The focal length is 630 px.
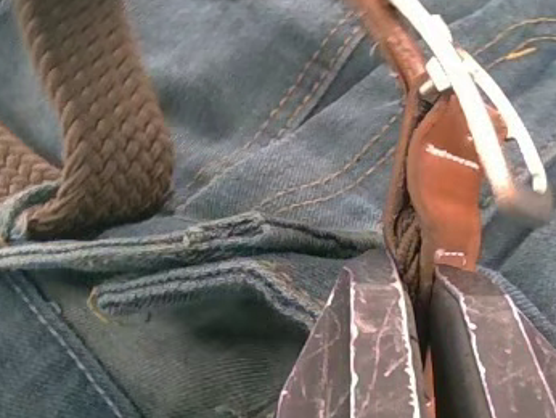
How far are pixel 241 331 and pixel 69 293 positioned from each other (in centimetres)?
4.5

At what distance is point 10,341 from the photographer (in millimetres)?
163

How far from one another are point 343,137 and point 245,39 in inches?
2.20

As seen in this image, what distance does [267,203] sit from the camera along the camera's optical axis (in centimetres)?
17.7

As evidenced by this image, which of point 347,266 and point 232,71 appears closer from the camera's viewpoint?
point 347,266

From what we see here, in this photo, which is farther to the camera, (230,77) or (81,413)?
(230,77)

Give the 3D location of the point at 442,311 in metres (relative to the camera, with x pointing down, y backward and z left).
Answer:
(0.013, -0.081, -0.022)

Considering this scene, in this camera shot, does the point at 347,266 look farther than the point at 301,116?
No

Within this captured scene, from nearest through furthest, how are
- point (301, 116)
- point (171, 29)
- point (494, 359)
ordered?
point (494, 359)
point (301, 116)
point (171, 29)

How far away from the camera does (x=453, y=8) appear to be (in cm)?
20.9

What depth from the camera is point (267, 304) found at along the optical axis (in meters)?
0.15

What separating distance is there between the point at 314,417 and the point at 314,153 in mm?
128

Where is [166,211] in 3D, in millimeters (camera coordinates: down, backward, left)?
(1, -178, 30)

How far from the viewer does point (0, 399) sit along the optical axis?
159 mm

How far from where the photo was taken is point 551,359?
0.07 m

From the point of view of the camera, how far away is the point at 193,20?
0.753 ft

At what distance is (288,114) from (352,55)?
0.03 m

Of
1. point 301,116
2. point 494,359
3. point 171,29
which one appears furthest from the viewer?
point 171,29

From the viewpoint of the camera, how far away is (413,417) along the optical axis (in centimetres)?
6.1

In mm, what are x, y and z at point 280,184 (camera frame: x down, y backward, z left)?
(-7, -182, -1)

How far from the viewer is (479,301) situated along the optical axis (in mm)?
78

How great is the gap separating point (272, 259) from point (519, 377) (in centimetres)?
8.9

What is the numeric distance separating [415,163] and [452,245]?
0.047 feet
